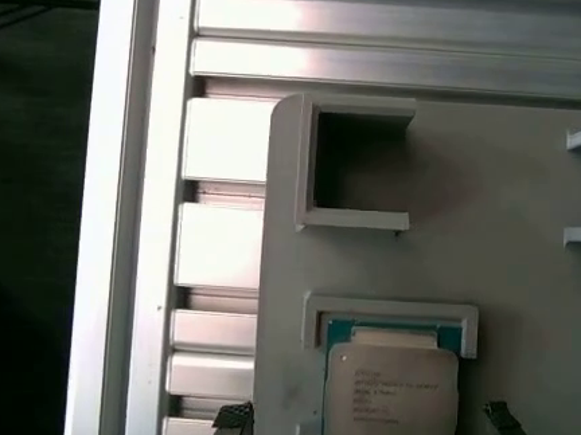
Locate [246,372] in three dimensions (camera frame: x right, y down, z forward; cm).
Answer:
(-1.6, 5.7, 20.0)

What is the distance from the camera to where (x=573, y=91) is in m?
0.190

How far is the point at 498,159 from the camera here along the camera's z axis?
0.187 m

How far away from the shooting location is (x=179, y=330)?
0.670ft

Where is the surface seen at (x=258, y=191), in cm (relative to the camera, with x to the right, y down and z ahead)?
(-1.2, -1.0, 20.3)

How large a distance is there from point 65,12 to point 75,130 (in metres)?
0.247

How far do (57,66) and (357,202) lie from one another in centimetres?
108.1

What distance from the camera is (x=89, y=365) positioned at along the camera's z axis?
206 mm

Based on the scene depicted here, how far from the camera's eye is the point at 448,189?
7.42 inches

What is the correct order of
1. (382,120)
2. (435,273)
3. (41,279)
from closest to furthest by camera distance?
(382,120) → (435,273) → (41,279)

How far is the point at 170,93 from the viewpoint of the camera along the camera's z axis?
20.5 centimetres

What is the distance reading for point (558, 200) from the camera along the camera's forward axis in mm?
184

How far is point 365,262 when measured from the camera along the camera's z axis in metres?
0.191

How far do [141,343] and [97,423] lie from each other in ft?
0.112

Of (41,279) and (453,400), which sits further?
(41,279)

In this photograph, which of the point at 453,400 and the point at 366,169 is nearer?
the point at 453,400

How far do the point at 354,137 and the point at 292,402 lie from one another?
0.317ft
